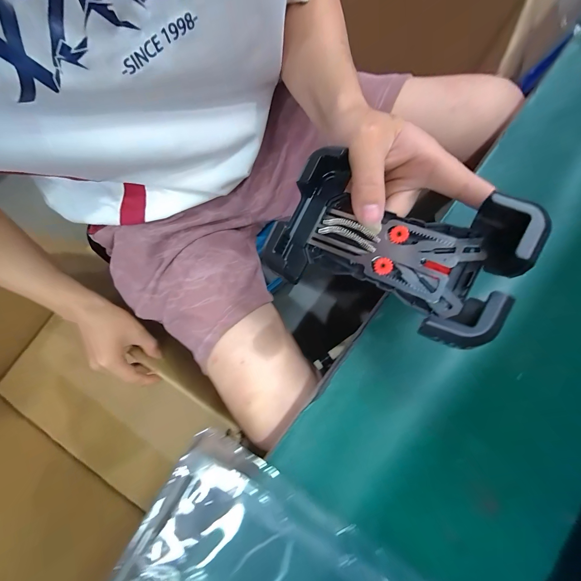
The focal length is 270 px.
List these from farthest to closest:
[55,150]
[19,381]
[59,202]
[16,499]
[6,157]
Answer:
[19,381] → [16,499] → [59,202] → [55,150] → [6,157]

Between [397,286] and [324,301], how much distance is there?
83.8 centimetres

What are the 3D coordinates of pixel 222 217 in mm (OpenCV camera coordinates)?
(-99, -107, 390)

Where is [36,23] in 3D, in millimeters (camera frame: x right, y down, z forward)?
(-146, -153, 153)

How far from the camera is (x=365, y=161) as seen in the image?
0.573 ft

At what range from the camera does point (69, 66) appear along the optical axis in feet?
0.577

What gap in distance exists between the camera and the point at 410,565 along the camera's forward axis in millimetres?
197

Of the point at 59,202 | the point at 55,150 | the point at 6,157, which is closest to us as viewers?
the point at 6,157

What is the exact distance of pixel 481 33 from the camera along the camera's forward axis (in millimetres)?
607

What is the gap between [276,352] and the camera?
285 mm

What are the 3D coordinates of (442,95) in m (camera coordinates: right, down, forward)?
(0.178, -0.228, 0.312)

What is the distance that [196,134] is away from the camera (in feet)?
0.943

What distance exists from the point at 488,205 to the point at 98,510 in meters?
0.812

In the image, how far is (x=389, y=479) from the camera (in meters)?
0.220

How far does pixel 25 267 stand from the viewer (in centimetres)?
32.0

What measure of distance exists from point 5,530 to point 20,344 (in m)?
0.381

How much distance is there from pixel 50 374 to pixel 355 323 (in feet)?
2.906

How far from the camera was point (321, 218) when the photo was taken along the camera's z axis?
7.98 inches

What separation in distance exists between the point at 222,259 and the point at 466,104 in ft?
1.115

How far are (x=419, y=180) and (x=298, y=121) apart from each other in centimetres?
26.4

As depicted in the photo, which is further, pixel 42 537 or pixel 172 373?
pixel 42 537

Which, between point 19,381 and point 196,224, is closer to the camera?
point 196,224

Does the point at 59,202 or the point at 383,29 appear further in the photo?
the point at 383,29
